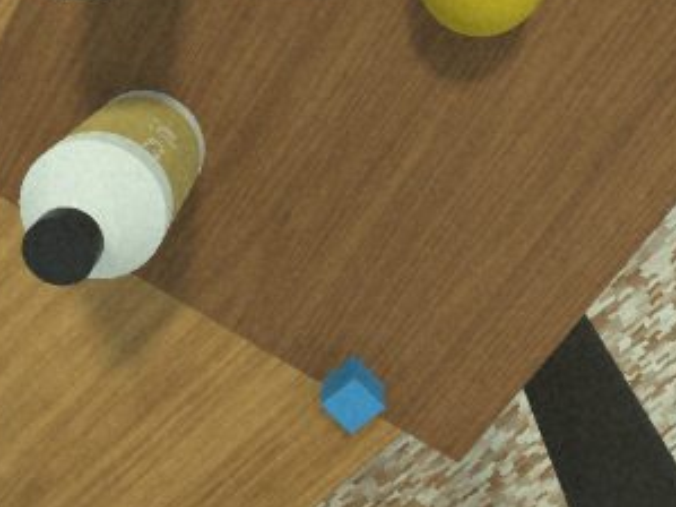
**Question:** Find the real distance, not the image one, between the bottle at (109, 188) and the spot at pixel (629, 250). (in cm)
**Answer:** 31.5 cm

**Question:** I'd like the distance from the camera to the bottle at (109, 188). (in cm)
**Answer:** 36.0 cm

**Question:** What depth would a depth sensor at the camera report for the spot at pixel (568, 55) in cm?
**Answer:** 46.5 cm

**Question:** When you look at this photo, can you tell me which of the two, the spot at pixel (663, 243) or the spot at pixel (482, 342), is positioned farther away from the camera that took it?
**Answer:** the spot at pixel (663, 243)

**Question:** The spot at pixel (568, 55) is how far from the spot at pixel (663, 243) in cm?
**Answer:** 103.7 cm

